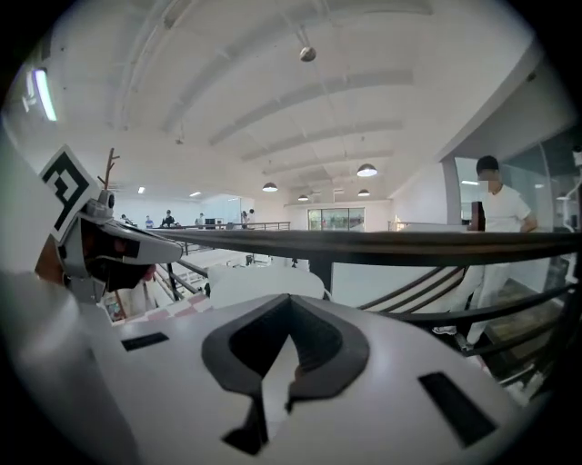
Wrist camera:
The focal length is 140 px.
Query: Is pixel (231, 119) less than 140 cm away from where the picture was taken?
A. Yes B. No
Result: B. No
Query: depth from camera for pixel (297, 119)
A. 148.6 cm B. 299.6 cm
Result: B. 299.6 cm
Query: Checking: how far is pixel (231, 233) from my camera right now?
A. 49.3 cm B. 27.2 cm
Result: A. 49.3 cm
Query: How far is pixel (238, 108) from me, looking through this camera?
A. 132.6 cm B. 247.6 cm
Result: B. 247.6 cm
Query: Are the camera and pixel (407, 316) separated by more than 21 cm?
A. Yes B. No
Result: A. Yes
